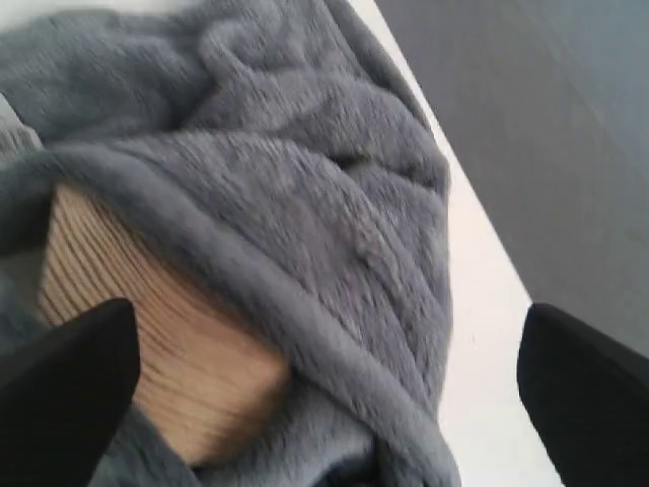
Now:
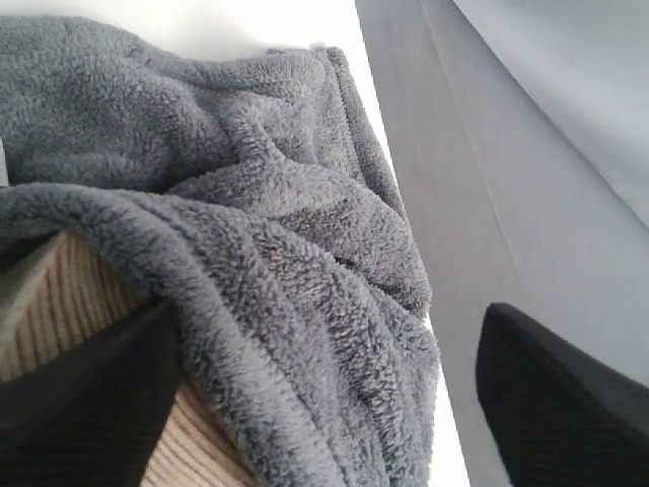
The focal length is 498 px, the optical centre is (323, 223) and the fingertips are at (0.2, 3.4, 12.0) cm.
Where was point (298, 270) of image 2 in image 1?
[268, 166]
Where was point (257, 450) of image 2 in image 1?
[243, 308]
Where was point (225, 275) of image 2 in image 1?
[192, 184]
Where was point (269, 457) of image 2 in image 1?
[255, 311]
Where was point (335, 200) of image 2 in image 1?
[319, 100]
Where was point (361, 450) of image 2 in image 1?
[361, 299]
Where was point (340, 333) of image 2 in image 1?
[322, 210]
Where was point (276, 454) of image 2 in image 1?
[261, 308]
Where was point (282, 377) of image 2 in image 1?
[261, 254]
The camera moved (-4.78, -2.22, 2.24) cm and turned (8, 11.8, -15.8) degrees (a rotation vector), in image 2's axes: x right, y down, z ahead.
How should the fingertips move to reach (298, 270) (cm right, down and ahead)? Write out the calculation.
In image 1: (268, 166)
Lens distortion: small
With the camera's turn undone = (268, 166) rotated by (-8, -11.8, 15.8) degrees = (171, 207)
Disparity in x = 171 - 298 = -127 px
Pixels from centre = 171 - 323 = -152 px
Depth = (focal length * move right - pixels from centre * move ahead) / disparity = (498 * (-4.78) - (-152) * 2.24) / (-127) = (-2380.44 - (-340.48)) / (-127) = -2039.96 / (-127) = 16.1 cm
Right of the camera = (x - centre x) * depth / focal length = (298 - 323) * 16.1 / 498 = -0.8 cm
Down from the camera = (y - centre y) * depth / focal length = (270 - 223) * 16.1 / 498 = 1.5 cm
From the fingertips = (right, down, depth) - fingertips = (-0.8, 1.5, 16.1) - (0.2, 3.4, 12.0) = (-1.0, -1.9, 4.1) cm
Would the fingertips close on that exact spot? no
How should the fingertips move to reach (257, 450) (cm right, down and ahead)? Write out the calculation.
In image 1: (243, 308)
Lens distortion: small
With the camera's turn undone = (243, 308) rotated by (-8, -11.8, 15.8) degrees = (96, 346)
Disparity in x = 96 - 257 = -161 px
Pixels from centre = 96 - 323 = -227 px
Depth = (focal length * move right - pixels from centre * move ahead) / disparity = (498 * (-4.78) - (-227) * 2.24) / (-161) = (-2380.44 - (-508.48)) / (-161) = -1871.96 / (-161) = 11.6 cm
Right of the camera = (x - centre x) * depth / focal length = (257 - 323) * 11.6 / 498 = -1.5 cm
Down from the camera = (y - centre y) * depth / focal length = (450 - 223) * 11.6 / 498 = 5.3 cm
From the fingertips = (right, down, depth) - fingertips = (-1.5, 5.3, 11.6) - (0.2, 3.4, 12.0) = (-1.7, 1.9, -0.4) cm
Would the fingertips close on that exact spot? maybe
